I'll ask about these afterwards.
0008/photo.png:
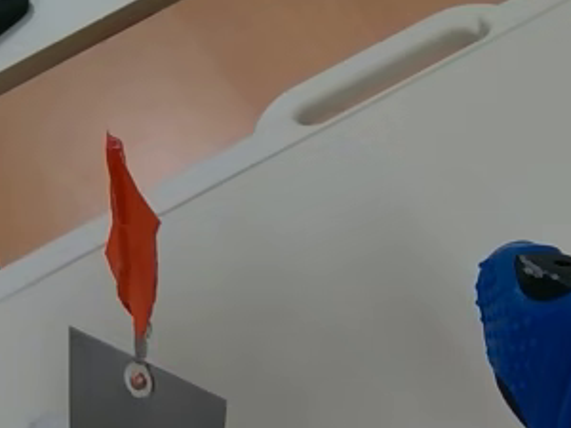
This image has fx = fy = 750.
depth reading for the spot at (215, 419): 15 centimeters
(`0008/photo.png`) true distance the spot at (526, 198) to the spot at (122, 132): 49 centimeters
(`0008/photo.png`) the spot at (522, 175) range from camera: 30 centimeters
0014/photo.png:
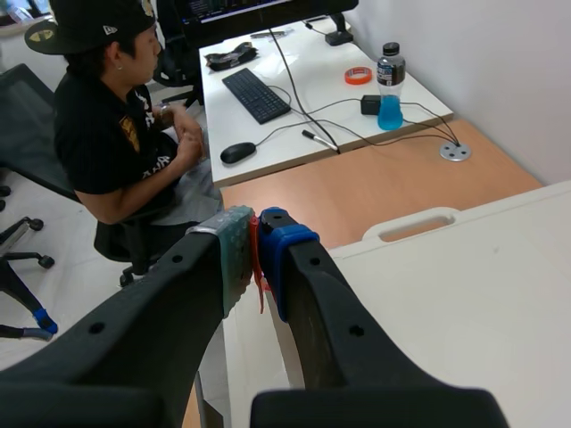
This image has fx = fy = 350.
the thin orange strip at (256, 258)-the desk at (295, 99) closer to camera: the thin orange strip
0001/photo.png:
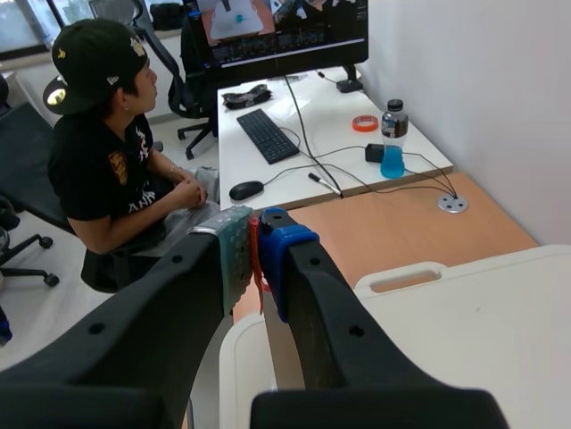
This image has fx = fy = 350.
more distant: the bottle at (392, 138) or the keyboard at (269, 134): the keyboard
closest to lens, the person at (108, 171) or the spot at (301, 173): the person at (108, 171)
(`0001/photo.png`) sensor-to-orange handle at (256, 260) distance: 13 centimeters
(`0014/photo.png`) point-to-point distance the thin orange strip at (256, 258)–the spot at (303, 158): 84 centimeters
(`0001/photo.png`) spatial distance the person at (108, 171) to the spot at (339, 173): 65 centimeters
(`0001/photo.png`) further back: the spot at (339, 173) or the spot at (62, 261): the spot at (62, 261)
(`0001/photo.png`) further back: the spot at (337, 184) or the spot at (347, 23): the spot at (347, 23)
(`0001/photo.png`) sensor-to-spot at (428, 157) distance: 106 centimeters
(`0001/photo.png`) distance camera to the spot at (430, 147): 109 centimeters
